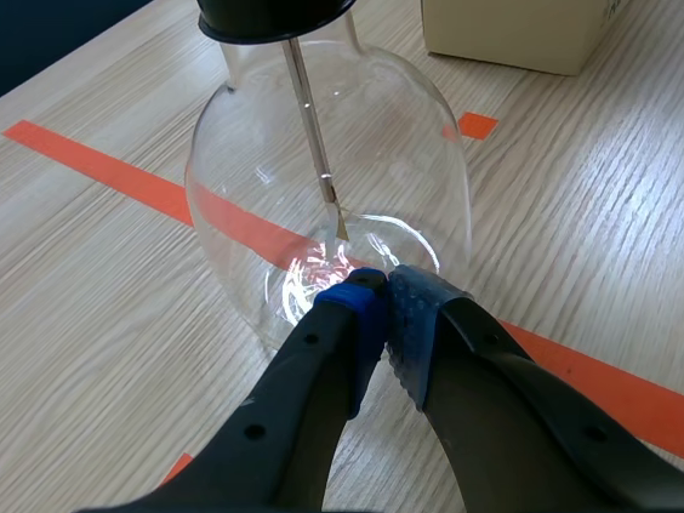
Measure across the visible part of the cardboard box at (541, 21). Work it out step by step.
True span ≈ 10.7 cm
Edges: (423, 21), (613, 21)
Apparent span = 613 - 423 = 190 px
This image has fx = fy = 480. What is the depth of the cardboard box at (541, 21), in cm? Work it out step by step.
Distance = focal length × true span / apparent span = 480 × 10.7 / 190 = 27.0 cm
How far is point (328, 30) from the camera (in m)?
0.109
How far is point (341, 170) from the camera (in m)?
0.129
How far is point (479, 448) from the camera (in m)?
0.091
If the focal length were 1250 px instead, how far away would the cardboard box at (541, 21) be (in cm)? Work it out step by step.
Distance = focal length × true span / apparent span = 1250 × 10.7 / 190 = 70.4 cm
